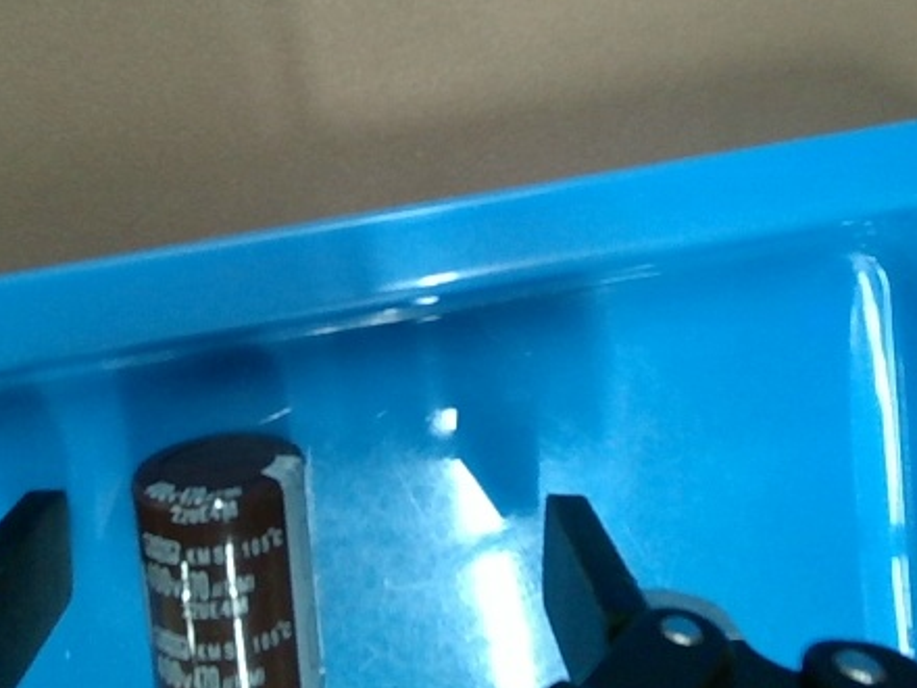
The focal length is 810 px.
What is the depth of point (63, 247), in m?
0.150
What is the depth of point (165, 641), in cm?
13.2
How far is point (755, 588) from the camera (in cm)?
16.5
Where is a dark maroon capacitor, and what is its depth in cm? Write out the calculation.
Position in the image: (221, 499)
Edge pixels: (146, 590), (312, 576)
Apparent size = sqrt((312 - 146)^2 + (590 - 576)^2) = 167 px
Actual size: about 2.7 cm
Depth = focal length * actual size / apparent size = 810 * 2.7 / 167 = 13.1 cm
